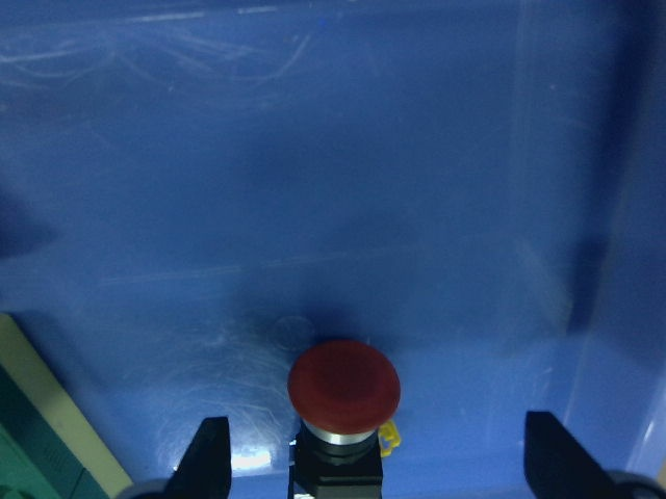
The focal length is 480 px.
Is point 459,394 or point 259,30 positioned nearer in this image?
point 259,30

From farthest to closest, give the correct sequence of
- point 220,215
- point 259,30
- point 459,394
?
point 459,394, point 220,215, point 259,30

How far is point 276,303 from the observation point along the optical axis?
16.0 centimetres

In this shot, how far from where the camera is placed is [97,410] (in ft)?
0.596

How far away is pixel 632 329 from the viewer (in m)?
0.162

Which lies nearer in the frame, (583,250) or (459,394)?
(583,250)

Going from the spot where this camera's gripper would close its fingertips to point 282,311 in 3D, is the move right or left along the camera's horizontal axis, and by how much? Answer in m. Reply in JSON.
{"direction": "left", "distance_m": 0.030}

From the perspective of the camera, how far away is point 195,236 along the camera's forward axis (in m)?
0.146

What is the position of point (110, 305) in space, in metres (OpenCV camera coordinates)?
(-0.074, 0.019, 0.157)

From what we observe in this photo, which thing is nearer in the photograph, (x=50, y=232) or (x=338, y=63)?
(x=338, y=63)

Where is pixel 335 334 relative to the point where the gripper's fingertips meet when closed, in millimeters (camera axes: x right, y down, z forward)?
(-13, -28, 8)

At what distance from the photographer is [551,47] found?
0.398 ft

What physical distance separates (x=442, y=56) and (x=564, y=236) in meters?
0.070

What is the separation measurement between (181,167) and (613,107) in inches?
4.70

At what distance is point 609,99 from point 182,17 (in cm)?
11.2

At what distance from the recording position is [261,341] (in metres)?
0.169

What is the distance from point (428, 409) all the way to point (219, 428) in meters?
0.090

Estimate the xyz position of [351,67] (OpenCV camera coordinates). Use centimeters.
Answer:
(0.3, -4.6, 12.2)

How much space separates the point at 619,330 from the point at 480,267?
0.184ft

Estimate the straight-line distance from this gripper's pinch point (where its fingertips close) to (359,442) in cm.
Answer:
0.8

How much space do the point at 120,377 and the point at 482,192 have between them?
141mm

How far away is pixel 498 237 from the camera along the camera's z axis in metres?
0.150

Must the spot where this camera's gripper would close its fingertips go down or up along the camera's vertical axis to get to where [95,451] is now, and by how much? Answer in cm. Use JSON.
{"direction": "down", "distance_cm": 1.9}

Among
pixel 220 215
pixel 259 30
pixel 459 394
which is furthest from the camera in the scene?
pixel 459 394

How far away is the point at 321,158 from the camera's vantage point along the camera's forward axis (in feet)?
0.446

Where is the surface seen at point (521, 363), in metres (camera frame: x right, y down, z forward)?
(0.069, 0.043, 0.180)

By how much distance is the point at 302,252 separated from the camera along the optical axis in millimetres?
150
